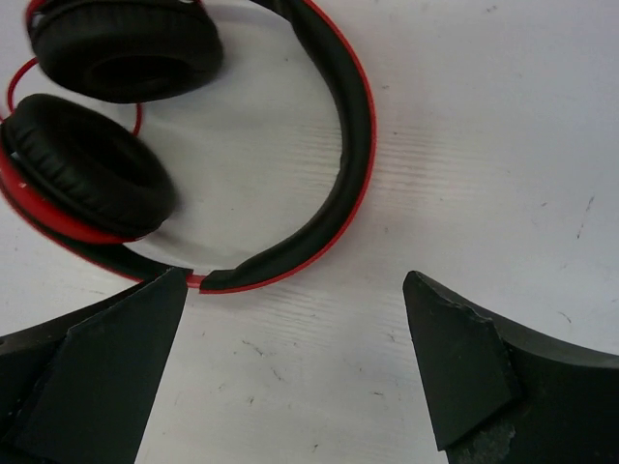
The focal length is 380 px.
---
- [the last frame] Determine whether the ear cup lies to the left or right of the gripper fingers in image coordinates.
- Left
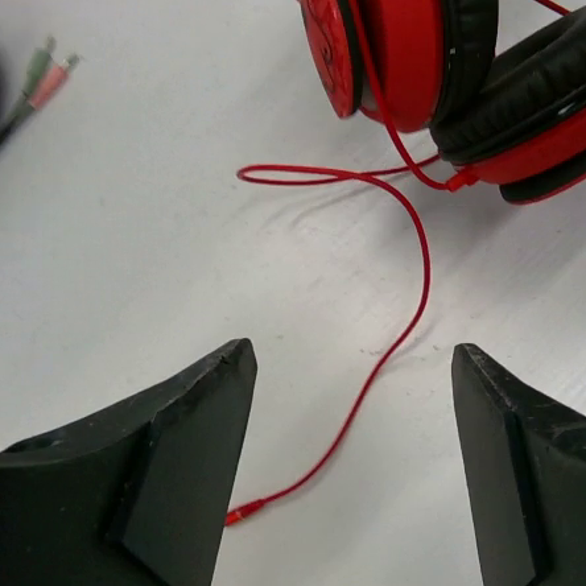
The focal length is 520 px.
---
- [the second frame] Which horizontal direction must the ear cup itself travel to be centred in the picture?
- Left
